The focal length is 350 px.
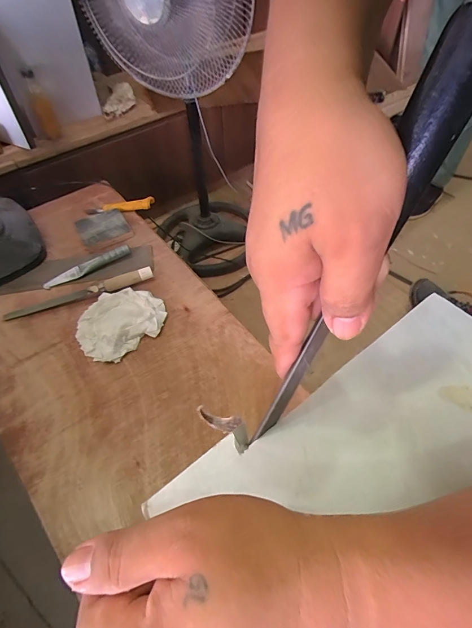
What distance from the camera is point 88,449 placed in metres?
0.574

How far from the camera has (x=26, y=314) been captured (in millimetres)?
748

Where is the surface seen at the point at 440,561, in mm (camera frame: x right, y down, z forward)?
(85, 103, 146)

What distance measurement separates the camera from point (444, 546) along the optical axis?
0.497 ft

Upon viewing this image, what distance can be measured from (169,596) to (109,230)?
2.787 ft

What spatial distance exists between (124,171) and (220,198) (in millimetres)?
388

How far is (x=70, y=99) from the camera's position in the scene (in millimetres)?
1174

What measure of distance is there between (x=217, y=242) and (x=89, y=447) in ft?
2.870

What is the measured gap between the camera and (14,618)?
0.433 meters

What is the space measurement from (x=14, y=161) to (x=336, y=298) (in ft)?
3.969

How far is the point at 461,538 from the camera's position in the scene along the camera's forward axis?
6.09 inches

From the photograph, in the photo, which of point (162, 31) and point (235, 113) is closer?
point (162, 31)

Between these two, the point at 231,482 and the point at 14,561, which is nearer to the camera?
the point at 231,482

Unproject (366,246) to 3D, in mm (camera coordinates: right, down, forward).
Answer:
(53, -27, 141)

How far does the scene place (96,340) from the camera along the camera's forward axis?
69.2 cm

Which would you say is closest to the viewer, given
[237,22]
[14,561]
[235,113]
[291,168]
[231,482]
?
[291,168]

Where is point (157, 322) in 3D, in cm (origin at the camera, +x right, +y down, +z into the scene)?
(-15.8, 1.8, 70.9)

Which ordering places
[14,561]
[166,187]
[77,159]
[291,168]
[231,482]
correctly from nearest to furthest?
[291,168], [231,482], [14,561], [77,159], [166,187]

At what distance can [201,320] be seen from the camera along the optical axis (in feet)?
2.395

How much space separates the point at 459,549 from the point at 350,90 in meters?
0.198

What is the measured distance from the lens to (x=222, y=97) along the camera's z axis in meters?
1.143

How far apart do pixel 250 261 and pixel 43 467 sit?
571 millimetres

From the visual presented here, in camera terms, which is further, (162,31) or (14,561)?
(162,31)
